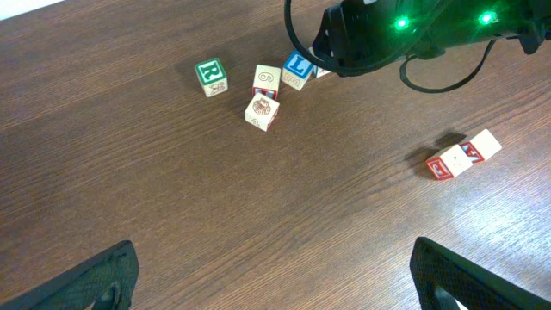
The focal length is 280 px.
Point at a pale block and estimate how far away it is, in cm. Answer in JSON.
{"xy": [261, 112], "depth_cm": 32.2}
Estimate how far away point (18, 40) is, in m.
0.35
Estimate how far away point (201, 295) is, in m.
0.30
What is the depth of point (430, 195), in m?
0.35
